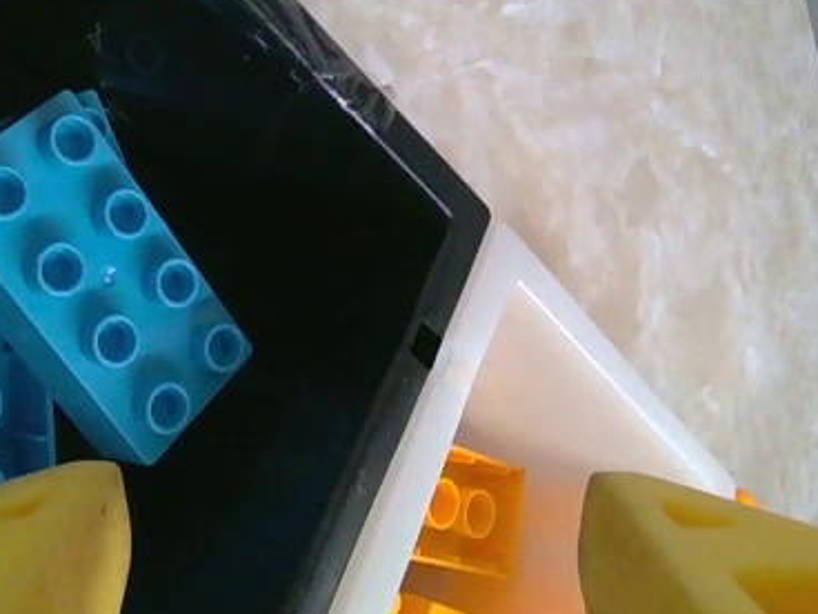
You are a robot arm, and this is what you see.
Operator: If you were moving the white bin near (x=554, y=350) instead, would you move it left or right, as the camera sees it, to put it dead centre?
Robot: left
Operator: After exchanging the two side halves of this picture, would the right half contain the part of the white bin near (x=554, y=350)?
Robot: no
